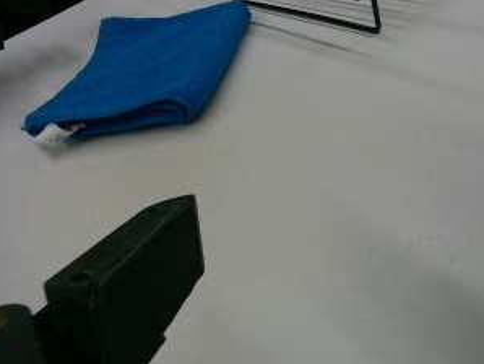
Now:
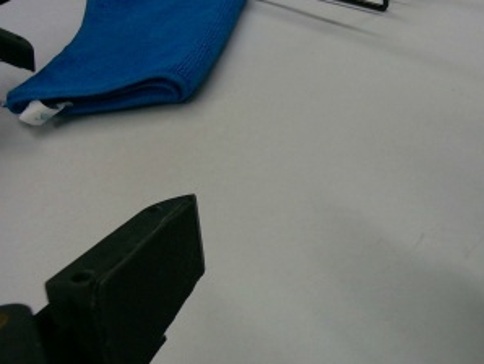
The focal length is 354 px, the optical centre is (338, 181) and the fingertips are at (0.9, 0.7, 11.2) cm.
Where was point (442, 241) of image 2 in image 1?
[430, 248]
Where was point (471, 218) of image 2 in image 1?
[457, 226]
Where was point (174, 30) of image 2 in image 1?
[180, 55]
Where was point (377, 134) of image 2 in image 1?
[370, 149]
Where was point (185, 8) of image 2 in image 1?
[191, 34]
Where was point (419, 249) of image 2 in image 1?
[408, 256]
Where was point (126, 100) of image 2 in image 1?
[135, 121]
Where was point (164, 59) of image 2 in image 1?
[171, 82]
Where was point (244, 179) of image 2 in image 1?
[245, 193]
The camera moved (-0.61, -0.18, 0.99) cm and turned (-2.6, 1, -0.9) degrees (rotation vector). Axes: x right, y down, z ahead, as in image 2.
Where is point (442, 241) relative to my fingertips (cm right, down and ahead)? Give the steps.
Same point in image 1: (430, 248)
Lens distortion: small
Without the rotation = (430, 248) rotated by (2.6, -1, 0.9) degrees = (422, 233)
Disparity in x = 422 - 442 = -20 px
Pixels from centre = 422 - 338 = 84 px
Depth = (focal length * move right - pixels from centre * move ahead) / disparity = (354 * (-0.61) - 84 * 0.99) / (-20) = (-215.94 - 83.16) / (-20) = -299.1 / (-20) = 15.0 cm
Right of the camera = (x - centre x) * depth / focal length = (442 - 338) * 15.0 / 354 = 4.4 cm
Down from the camera = (y - centre y) * depth / focal length = (241 - 181) * 15.0 / 354 = 2.5 cm
Offset = (right, down, depth) - fingertips = (4.4, 2.5, 15.0) - (0.9, 0.7, 11.2) = (3.5, 1.8, 3.8) cm
Between the fingers? no
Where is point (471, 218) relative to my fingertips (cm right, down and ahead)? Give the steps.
Same point in image 1: (457, 226)
Lens distortion: small
Without the rotation = (457, 226) rotated by (2.6, -1, 0.9) degrees = (449, 211)
Disparity in x = 449 - 471 = -22 px
Pixels from centre = 449 - 338 = 111 px
Depth = (focal length * move right - pixels from centre * move ahead) / disparity = (354 * (-0.61) - 111 * 0.99) / (-22) = (-215.94 - 109.89) / (-22) = -325.83 / (-22) = 14.8 cm
Right of the camera = (x - centre x) * depth / focal length = (471 - 338) * 14.8 / 354 = 5.6 cm
Down from the camera = (y - centre y) * depth / focal length = (218 - 181) * 14.8 / 354 = 1.5 cm
Offset = (right, down, depth) - fingertips = (5.6, 1.5, 14.8) - (0.9, 0.7, 11.2) = (4.7, 0.8, 3.6) cm
Between the fingers? no
